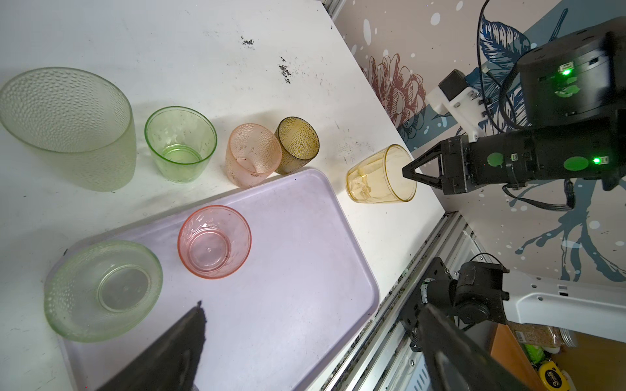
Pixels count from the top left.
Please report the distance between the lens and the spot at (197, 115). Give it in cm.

Approximately 27.6 centimeters.

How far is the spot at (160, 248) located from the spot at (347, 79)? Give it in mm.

roughly 561 millimeters

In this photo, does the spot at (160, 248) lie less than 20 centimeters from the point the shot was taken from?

No

